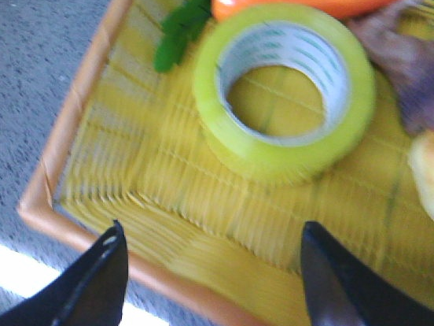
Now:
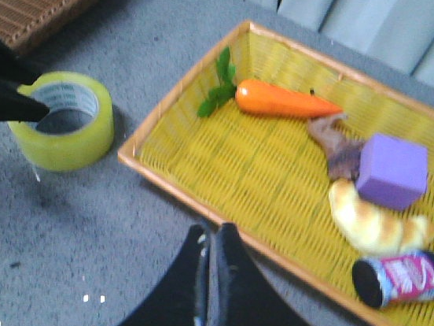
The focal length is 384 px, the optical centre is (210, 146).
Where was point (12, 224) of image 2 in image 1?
out of view
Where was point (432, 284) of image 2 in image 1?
out of view
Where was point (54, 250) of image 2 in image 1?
out of view
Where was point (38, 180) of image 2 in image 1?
out of view
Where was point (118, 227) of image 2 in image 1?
hidden
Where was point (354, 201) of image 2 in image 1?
out of view
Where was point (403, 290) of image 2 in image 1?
out of view
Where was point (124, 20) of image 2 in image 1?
out of view
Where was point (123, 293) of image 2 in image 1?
out of view
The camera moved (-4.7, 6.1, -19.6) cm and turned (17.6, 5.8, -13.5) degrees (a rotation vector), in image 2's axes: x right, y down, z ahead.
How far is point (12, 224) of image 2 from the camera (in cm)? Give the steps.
Match in image 1: out of view, so can't triangulate
Estimated depth ≈ 39.5 cm
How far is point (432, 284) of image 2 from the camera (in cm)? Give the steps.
Match in image 1: out of view, so can't triangulate
Estimated depth ≈ 36.3 cm
